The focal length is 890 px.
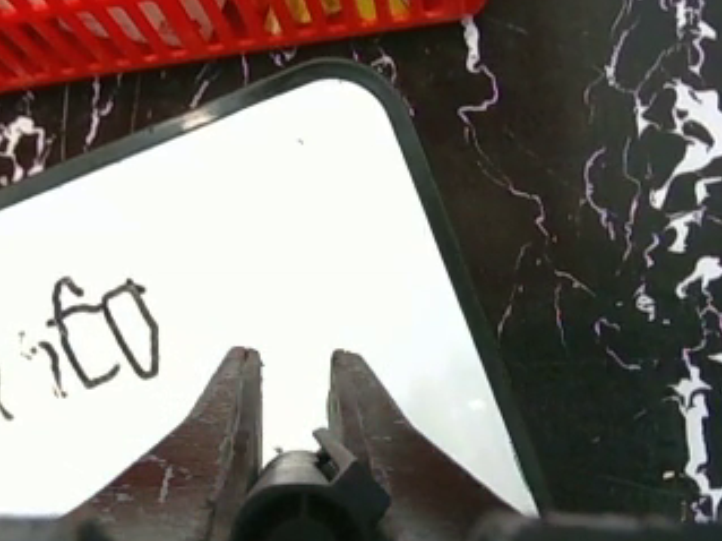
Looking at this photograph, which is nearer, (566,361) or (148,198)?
(148,198)

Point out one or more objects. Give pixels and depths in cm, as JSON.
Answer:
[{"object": "whiteboard", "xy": [259, 254], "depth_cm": 23.4}, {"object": "black marker", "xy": [299, 539], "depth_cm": 8.8}]

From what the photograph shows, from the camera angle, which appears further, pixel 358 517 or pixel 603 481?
pixel 603 481

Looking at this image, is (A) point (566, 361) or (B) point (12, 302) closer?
(B) point (12, 302)

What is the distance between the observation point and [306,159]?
229 mm

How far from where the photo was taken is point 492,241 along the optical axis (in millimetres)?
356

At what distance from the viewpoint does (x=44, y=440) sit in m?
0.245

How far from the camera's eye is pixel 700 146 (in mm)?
353

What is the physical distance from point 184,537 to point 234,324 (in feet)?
0.539

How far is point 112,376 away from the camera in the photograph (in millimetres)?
241

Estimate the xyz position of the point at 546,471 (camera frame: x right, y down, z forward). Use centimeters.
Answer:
(6.5, 7.1, 31.8)

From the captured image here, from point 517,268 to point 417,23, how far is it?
0.388 ft

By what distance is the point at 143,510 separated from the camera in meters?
0.082

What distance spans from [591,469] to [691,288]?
0.077 m

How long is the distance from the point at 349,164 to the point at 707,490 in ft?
0.571

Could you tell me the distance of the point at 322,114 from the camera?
0.227 meters

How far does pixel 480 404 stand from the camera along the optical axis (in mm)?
243

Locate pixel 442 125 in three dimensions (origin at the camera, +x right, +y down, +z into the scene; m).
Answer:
(0.034, -0.062, 0.381)
